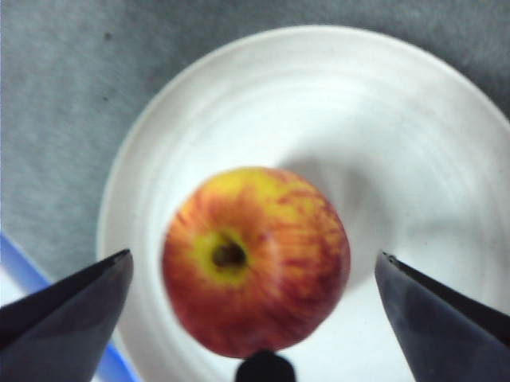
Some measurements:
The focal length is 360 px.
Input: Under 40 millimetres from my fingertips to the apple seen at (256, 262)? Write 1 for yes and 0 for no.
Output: 1
